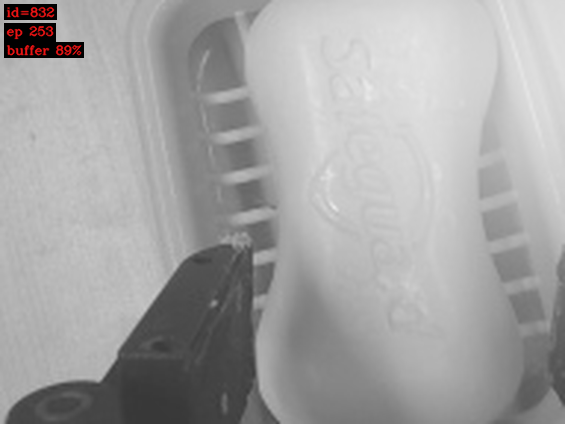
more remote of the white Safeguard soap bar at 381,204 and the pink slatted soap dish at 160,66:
pink slatted soap dish
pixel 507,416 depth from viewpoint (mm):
129
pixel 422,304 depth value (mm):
109
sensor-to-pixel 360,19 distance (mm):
118
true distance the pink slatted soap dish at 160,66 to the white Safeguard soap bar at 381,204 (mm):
59
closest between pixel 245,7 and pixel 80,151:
pixel 245,7
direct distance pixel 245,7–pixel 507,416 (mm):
105
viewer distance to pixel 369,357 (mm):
110
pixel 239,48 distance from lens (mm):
147
